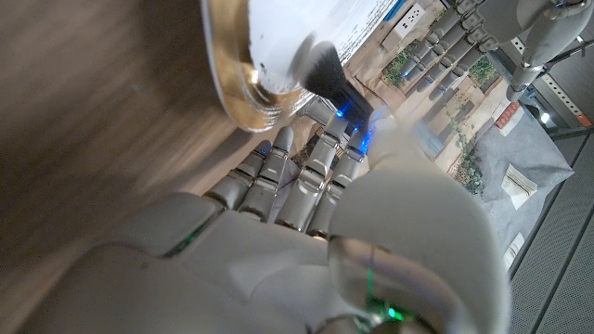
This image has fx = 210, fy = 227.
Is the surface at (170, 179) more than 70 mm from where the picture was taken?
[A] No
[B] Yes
[B] Yes
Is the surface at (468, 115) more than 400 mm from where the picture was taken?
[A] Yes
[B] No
[A] Yes
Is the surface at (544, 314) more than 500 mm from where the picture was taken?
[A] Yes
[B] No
[A] Yes
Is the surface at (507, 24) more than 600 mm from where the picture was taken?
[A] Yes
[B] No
[B] No
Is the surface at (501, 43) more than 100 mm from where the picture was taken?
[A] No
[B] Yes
[B] Yes
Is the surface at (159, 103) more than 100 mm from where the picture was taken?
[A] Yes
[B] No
[B] No
